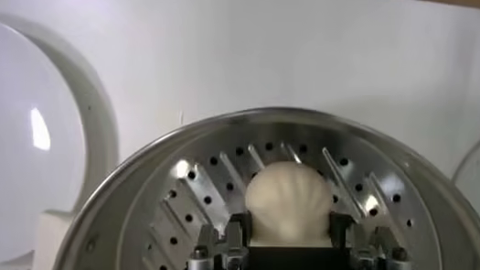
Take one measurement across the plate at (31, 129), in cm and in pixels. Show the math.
Real span ≈ 26.5 cm
Edge pixels: (32, 44), (32, 248)
Span in the image = 248 − 44 = 204 px
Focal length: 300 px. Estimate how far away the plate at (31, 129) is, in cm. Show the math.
Distance from the camera = focal length × real span / span in the image = 300 × 26.5 / 204 = 39.0 cm
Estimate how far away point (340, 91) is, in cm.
38.4
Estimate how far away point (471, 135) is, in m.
0.39
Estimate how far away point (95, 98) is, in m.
0.39
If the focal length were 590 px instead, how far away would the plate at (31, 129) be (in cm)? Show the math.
Distance from the camera = focal length × real span / span in the image = 590 × 26.5 / 204 = 76.6 cm
